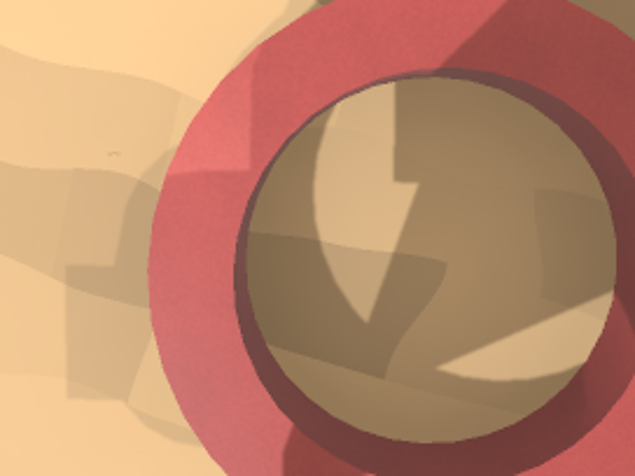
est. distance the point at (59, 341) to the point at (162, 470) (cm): 3.5
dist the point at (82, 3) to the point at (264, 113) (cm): 5.2
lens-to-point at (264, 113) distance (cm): 15.9
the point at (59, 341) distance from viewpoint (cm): 18.8
